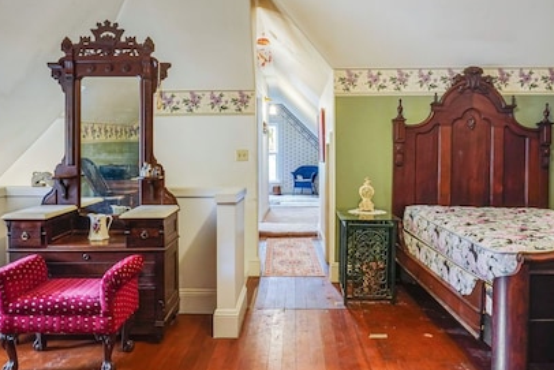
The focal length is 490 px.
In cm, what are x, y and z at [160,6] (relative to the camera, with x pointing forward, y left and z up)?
(400, 94, 144)

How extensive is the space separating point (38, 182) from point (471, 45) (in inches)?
144

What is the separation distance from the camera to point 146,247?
2.95 metres

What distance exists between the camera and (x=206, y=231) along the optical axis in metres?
3.52

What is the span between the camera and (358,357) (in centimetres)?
282

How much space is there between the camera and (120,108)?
11.0ft

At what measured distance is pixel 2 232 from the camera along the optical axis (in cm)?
359

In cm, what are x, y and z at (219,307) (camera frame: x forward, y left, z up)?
(315, 37, -79)

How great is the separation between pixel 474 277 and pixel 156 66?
92.6 inches

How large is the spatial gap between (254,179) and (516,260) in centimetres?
278

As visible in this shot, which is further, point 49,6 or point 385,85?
point 385,85

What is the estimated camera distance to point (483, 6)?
12.7 feet

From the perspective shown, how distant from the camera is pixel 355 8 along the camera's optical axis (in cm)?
394

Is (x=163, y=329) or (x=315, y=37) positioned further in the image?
(x=315, y=37)

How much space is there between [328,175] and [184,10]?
207 centimetres

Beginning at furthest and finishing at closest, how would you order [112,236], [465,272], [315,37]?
[315,37] → [112,236] → [465,272]

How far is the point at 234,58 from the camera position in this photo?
14.1 feet

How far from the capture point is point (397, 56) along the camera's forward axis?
4.28m

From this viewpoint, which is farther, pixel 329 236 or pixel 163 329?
pixel 329 236

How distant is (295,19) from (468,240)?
2.34 m

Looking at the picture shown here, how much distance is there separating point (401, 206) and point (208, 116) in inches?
76.0

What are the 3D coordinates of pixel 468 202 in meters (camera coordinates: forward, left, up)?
(4.31, -1.70, -0.16)

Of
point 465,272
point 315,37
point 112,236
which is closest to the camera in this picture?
point 465,272
